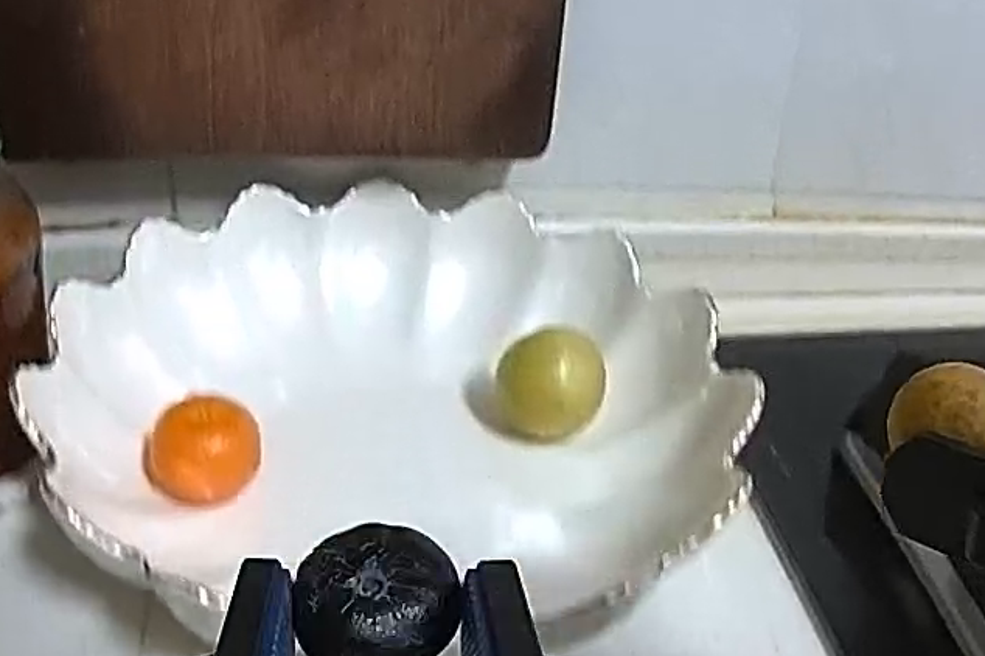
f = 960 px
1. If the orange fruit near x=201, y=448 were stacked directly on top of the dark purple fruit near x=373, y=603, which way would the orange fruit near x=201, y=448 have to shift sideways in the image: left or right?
right
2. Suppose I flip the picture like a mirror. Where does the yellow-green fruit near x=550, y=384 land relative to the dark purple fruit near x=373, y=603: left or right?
left
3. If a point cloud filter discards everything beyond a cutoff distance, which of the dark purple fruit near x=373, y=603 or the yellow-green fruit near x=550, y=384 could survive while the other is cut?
the dark purple fruit
